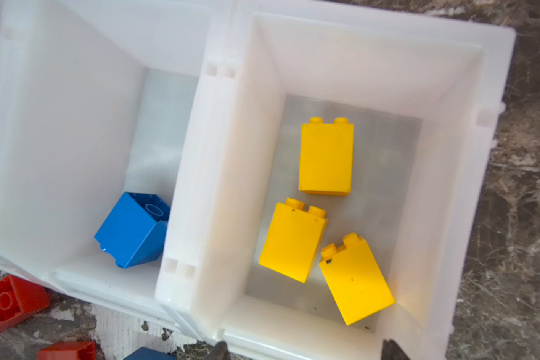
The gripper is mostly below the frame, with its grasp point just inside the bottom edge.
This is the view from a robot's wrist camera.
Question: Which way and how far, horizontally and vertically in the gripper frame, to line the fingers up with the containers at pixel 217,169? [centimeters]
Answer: left by 3.8 cm / up by 4.9 cm

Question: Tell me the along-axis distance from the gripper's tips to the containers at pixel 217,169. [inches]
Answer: approximately 2.0 in

